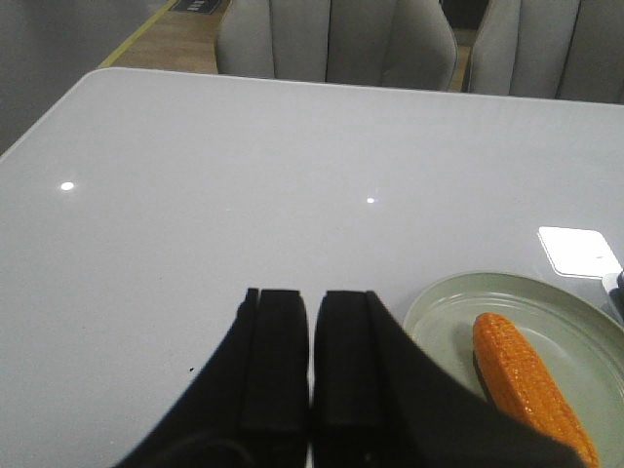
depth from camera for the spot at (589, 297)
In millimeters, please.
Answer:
462mm
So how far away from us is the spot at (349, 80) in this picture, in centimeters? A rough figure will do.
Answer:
108cm
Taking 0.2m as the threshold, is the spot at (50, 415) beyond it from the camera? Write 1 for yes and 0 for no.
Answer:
1
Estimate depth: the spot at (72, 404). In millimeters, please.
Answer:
349mm
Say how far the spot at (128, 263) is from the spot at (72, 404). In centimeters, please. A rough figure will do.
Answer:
14cm
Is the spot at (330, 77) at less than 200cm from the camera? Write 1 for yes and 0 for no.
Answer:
1
